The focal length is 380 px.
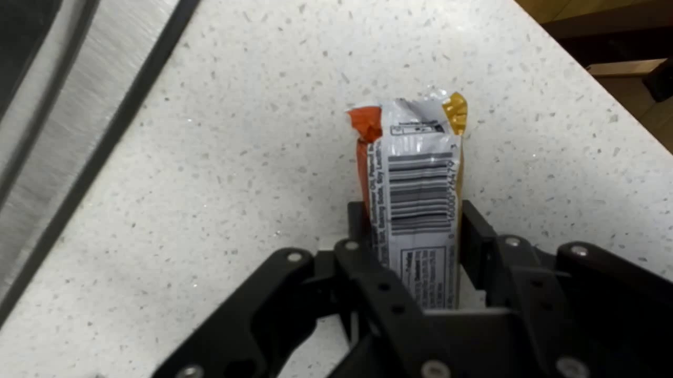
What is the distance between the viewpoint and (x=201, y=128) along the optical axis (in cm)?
17.4

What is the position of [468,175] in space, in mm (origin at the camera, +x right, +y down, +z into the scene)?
(58, -4, 175)

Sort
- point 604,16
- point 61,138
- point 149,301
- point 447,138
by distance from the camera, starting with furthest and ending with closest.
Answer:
point 604,16
point 149,301
point 61,138
point 447,138

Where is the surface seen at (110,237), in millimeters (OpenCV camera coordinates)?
(-116, 26, 193)

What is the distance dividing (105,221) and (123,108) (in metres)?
0.059

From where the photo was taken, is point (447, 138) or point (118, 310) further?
point (118, 310)

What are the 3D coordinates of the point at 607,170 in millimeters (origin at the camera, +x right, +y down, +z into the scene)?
(119, -6, 171)

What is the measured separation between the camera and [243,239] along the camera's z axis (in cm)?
19.0

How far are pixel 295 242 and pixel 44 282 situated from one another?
137 millimetres

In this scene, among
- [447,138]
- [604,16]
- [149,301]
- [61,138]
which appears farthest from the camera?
[604,16]

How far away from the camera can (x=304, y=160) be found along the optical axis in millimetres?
177

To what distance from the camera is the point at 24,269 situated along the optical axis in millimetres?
200

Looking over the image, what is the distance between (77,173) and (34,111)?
0.033 m

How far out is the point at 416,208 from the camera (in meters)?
0.149

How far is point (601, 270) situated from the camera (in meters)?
0.111

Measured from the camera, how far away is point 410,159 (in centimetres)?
14.5

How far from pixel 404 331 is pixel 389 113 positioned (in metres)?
0.088

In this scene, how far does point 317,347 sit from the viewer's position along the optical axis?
208 mm

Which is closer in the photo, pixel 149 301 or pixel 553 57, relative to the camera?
pixel 553 57

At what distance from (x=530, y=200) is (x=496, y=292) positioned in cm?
7.5

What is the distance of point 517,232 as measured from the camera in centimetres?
18.2

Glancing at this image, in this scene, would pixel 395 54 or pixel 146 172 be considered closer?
pixel 395 54

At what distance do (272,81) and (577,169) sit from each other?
0.140 m
